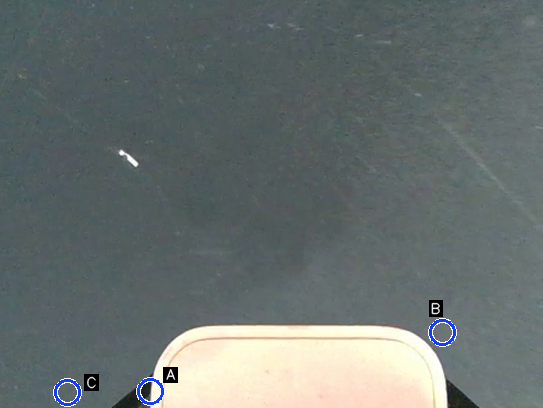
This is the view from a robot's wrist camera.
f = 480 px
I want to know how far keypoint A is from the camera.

0.083 meters

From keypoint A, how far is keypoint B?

0.087 meters

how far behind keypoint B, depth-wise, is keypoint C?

0.056 meters

